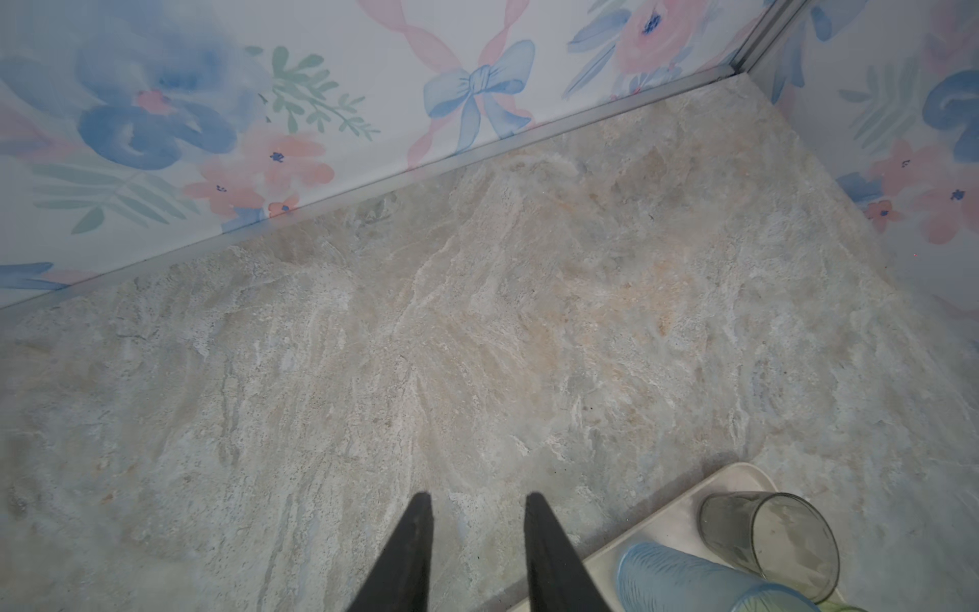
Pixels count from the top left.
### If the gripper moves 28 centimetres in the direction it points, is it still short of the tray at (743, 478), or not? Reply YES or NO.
NO

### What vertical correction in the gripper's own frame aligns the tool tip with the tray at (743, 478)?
22.5 centimetres down

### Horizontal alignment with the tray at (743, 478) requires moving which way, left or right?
right

